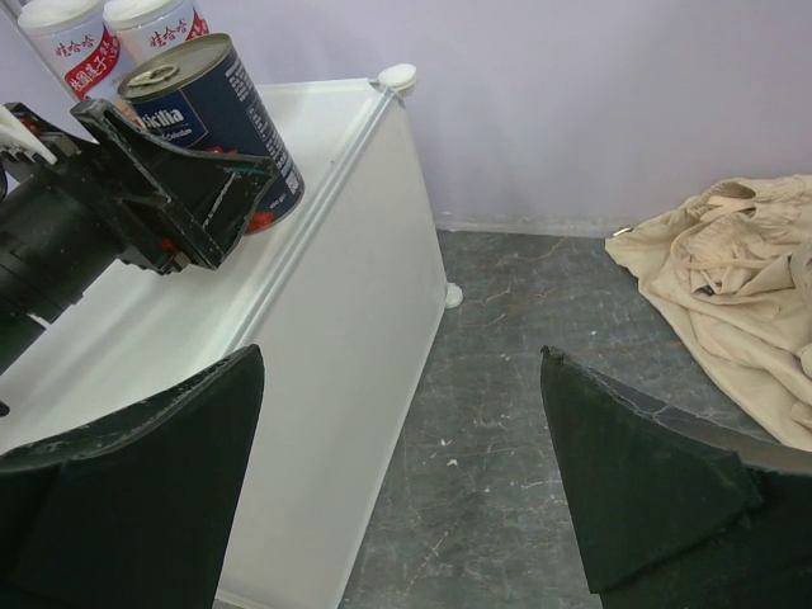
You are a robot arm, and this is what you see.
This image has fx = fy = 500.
**If I flick the pale plastic lid at pixel 136,18 sideways toward whichever left-or-right border of the image is closest, does it go right or left?
(1) left (2) right**
(1) left

**In a sideways sweep starting at the far right edge of the camera view, does the gripper line up with the pale plastic lid at pixel 136,18 after or before its current spot?
(1) after (2) before**
(1) after

